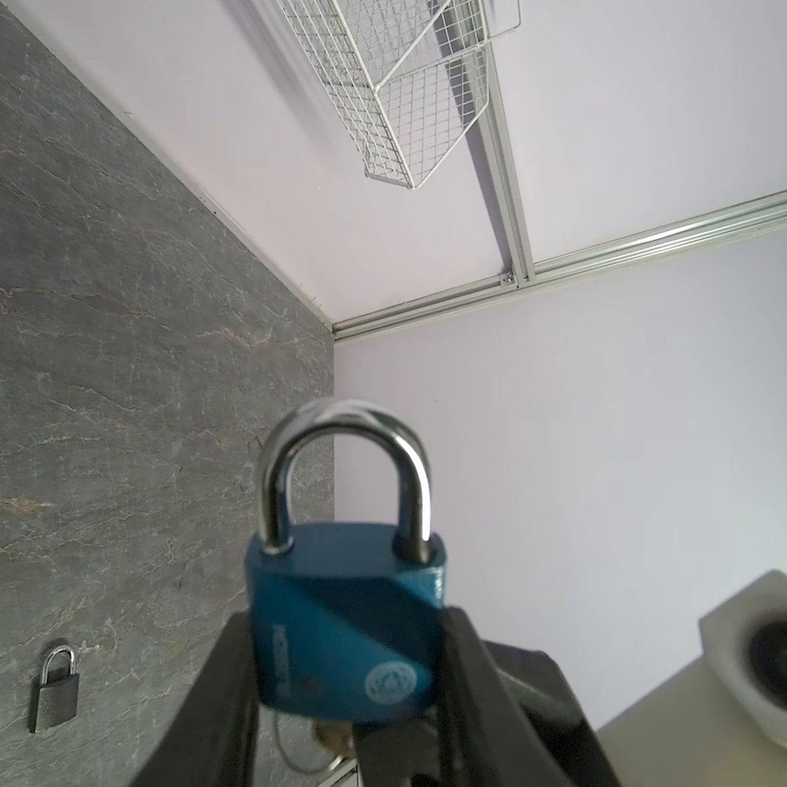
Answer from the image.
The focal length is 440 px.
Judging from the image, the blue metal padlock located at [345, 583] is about 58 millimeters long.
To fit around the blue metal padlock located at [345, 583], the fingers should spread 36 millimeters.
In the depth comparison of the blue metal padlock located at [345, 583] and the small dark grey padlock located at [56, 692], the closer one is the blue metal padlock.
